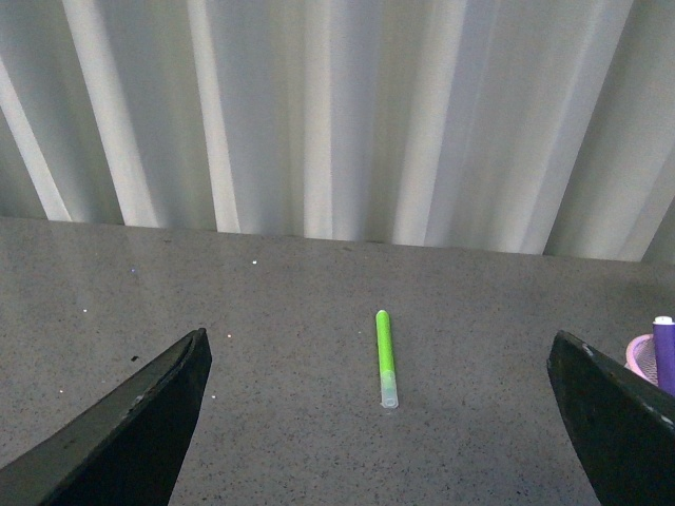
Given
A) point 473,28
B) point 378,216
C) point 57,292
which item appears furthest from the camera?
point 378,216

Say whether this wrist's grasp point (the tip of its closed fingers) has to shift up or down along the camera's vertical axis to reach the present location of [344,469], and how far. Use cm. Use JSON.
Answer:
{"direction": "down", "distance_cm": 15.7}

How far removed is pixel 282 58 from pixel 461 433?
1.688 ft

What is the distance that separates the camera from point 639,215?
63.5 centimetres

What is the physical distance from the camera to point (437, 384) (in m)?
0.440

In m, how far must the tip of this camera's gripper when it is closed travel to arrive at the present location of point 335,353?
0.380

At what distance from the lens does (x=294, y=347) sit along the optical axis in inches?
18.80

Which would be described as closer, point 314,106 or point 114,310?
point 114,310

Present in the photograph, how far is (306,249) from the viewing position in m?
0.663

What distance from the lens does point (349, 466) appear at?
358 mm

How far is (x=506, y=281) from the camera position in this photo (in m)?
0.608

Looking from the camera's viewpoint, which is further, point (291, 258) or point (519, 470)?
point (291, 258)

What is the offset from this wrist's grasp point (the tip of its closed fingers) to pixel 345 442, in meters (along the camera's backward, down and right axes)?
(-0.275, 0.144, -0.001)

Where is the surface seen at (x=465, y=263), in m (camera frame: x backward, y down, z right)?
(-0.649, 0.006, 0.198)

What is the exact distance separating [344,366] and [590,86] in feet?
1.550

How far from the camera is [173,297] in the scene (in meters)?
0.544

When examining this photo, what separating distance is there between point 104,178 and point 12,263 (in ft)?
0.614

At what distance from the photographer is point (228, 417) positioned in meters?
0.394

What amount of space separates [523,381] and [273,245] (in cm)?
40.5

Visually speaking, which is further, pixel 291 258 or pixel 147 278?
pixel 291 258

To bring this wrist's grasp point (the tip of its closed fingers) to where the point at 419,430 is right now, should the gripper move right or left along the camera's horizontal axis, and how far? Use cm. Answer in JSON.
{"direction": "right", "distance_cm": 6.8}

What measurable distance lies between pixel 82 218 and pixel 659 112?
88.8cm

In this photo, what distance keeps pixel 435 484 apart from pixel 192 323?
32.0 centimetres

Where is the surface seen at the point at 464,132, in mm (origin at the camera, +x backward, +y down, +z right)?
(-591, -178, 180)

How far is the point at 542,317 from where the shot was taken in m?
0.543

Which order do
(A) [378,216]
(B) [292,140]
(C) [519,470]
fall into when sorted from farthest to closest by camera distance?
(A) [378,216]
(B) [292,140]
(C) [519,470]

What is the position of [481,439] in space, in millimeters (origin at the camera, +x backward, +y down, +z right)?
(-386, 166, 133)
